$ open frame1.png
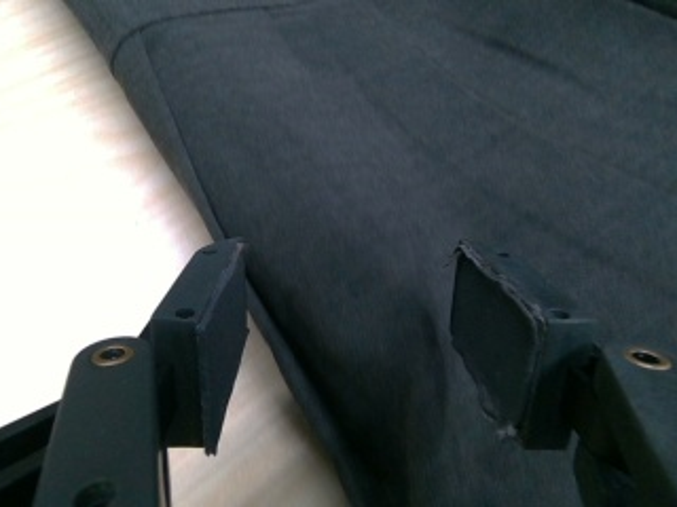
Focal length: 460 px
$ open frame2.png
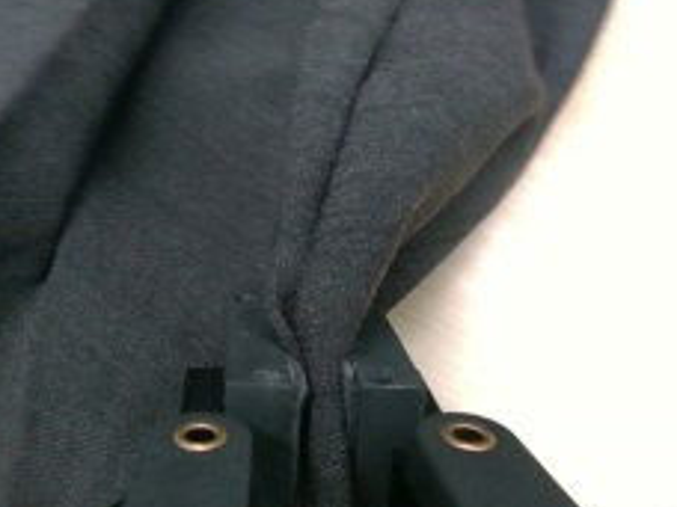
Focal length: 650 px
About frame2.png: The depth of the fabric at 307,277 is 93 millimetres.
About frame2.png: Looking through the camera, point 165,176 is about 158 millimetres away.
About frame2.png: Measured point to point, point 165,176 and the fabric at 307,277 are 79 millimetres apart.
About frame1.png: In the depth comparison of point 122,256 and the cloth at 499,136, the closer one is point 122,256.
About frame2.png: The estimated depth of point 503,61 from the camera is 129 millimetres.
